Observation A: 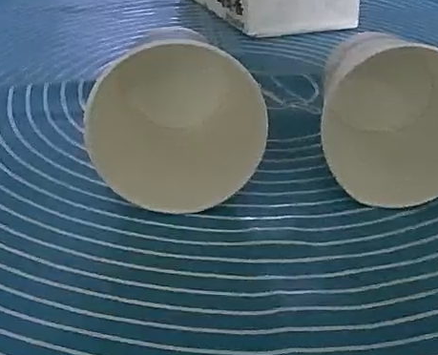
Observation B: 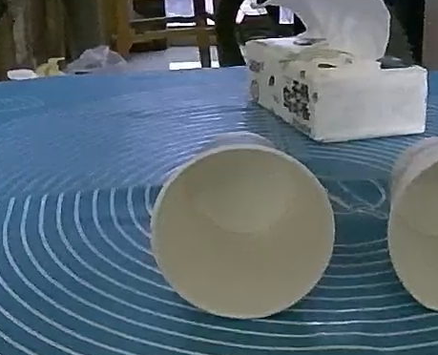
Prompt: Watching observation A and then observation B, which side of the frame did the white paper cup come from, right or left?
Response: left

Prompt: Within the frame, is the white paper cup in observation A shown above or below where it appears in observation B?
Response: above

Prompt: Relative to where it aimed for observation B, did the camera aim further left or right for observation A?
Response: right

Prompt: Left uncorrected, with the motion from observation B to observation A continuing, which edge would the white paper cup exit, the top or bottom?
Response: top

